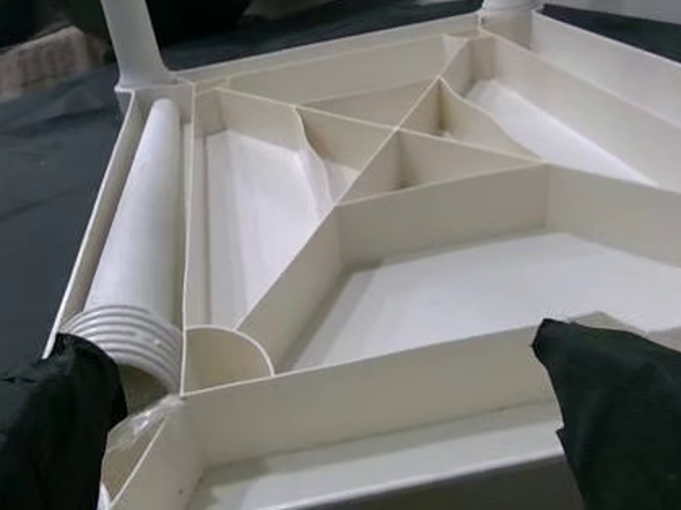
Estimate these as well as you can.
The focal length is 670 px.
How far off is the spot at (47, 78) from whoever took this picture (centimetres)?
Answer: 115.3 cm
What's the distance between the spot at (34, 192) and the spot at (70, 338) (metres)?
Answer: 0.445 m
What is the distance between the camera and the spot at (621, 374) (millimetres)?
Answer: 84 mm
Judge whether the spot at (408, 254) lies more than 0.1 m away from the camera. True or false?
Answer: True
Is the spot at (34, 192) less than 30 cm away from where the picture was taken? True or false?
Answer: False
